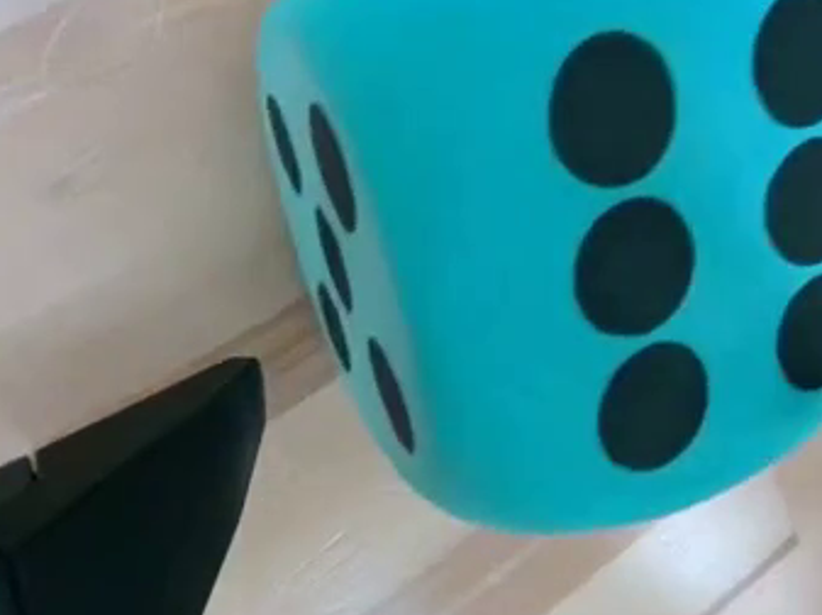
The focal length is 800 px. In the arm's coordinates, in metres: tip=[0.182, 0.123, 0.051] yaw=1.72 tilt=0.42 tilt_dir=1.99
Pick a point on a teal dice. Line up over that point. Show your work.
Teal dice: pixel (591, 101)
Going straight down, the gripper lands at: (553, 393)
Error right in the image ≈ -0.004 m
Error up in the image ≈ 0.040 m
Image right, in the arm's axes = (cos(yaw), sin(yaw)) = (cos(1.72), sin(1.72)) = (-0.149, 0.989)
Image up, in the arm's axes = (-sin(yaw), cos(yaw)) = (-0.989, -0.149)
Move = error right · image right + error up · image up = -0.004 · (-0.149, 0.989) + 0.040 · (-0.989, -0.149) = (-0.039, -0.010) m
Goal = tip + move = (0.182, 0.123) + (-0.039, -0.010) = (0.143, 0.113) m
Length of the move = √((-0.039)² + (-0.010)²) = 0.040 m
Lined up already (within 0.02 m)? 0.040 ≥ 0.02, so no
